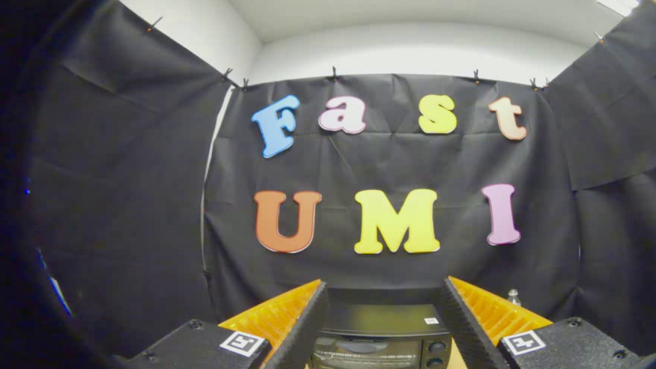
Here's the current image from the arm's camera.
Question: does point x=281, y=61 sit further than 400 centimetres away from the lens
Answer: No

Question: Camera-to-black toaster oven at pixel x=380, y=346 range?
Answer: 38.9 centimetres

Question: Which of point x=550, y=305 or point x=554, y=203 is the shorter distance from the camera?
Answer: Point x=550, y=305

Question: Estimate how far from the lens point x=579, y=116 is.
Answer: 74.3 centimetres

